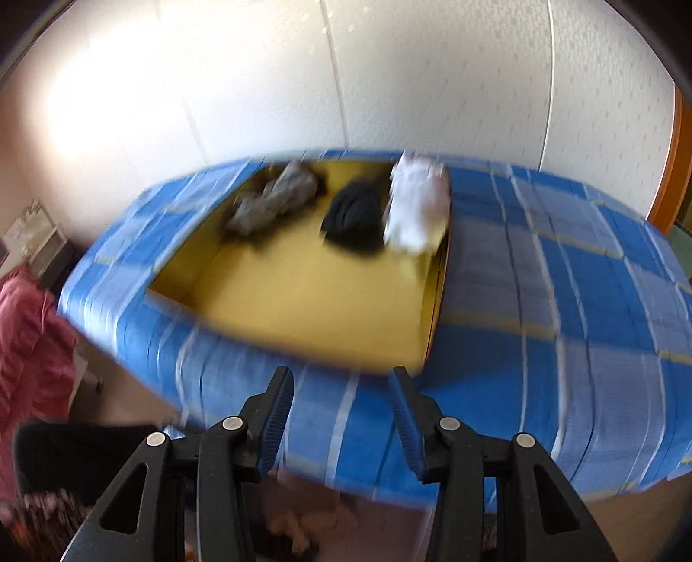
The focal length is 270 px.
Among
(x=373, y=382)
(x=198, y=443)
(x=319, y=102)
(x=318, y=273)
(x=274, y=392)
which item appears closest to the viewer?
(x=198, y=443)

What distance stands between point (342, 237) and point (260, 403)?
0.252 meters

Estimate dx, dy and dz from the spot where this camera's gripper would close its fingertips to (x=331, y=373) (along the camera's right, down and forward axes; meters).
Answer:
(-0.009, 0.026, 0.091)

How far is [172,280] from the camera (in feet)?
0.920

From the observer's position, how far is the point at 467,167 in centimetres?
40.7

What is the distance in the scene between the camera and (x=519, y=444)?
0.199 feet

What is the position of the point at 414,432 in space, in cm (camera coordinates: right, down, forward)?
(2.4, 4.3, 7.6)

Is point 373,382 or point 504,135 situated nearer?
point 373,382

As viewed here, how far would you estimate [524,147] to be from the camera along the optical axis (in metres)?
0.357

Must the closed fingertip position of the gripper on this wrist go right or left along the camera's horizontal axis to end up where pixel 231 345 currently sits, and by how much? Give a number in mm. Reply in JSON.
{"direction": "left", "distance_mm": 114}

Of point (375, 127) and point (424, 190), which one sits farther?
point (375, 127)

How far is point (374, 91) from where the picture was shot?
380mm

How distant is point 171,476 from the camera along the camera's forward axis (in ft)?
0.176

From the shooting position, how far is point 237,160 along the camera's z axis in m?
0.580

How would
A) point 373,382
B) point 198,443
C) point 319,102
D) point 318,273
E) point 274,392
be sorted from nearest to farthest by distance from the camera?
point 198,443
point 274,392
point 373,382
point 318,273
point 319,102

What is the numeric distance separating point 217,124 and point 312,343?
603 mm

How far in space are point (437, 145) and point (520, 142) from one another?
0.172 metres

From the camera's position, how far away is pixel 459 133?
394 millimetres

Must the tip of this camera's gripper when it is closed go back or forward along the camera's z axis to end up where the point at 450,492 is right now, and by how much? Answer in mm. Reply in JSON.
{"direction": "back", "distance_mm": 81}

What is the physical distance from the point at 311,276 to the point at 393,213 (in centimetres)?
11.3

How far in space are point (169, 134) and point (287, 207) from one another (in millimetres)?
565

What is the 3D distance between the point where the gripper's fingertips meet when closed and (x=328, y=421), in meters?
0.097

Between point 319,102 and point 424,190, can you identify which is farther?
point 319,102

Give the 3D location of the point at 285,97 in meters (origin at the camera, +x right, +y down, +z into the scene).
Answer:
(-0.117, -0.415, 0.425)

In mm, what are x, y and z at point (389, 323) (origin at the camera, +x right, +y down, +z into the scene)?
(45, 23, 246)

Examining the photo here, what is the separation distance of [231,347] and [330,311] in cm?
10.8

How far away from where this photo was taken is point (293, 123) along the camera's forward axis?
473 millimetres
